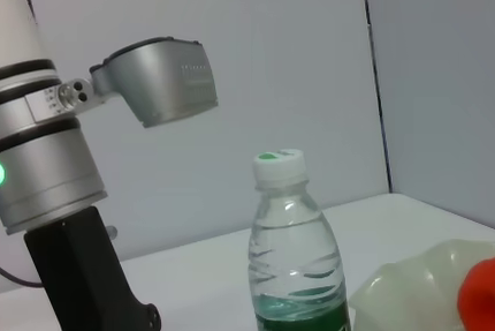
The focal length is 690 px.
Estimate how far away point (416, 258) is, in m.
0.564
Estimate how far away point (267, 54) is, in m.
0.884
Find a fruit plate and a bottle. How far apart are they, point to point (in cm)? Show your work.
Fruit plate: at (409, 330), depth: about 52.5 cm
Bottle: at (296, 270), depth: about 42.1 cm
Difference in the image plane: about 10.3 cm
Depth difference = 52.5 - 42.1 = 10.4 cm
Distance = sqrt(difference in the image plane^2 + depth difference^2) = sqrt(10.3^2 + 10.4^2) = 14.6 cm
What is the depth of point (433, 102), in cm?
83.2
